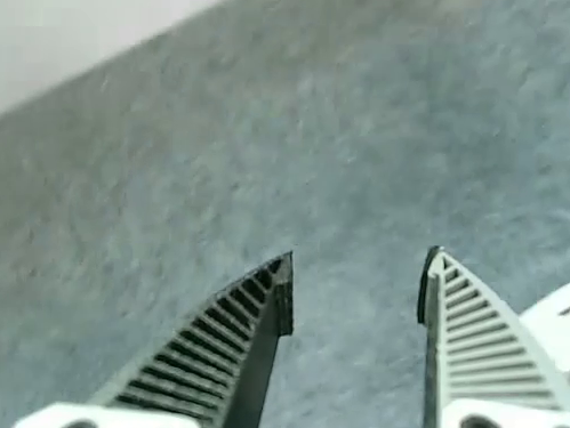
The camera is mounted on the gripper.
Question: Estimate depth: point (559,154). Report lengths in meters. Answer in JSON.
Answer: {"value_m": 0.241}

Question: please estimate depth for point (243,26)
Report lengths in meters. Answer in JSON.
Answer: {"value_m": 0.362}

Question: So how far away from us is point (514,98) in this picture (meters)? Answer in JSON.
Answer: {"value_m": 0.263}

Question: I'd like the distance from the camera to point (327,314). Report lengths in meters. Answer in JSON.
Answer: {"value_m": 0.246}

Question: Which is the more faraway one, point (436,200) or point (90,226)? Answer in JSON.
Answer: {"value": "point (90,226)"}

Question: At what distance from the camera does point (386,216) appear (meters)? Answer in JSON.
Answer: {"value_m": 0.259}

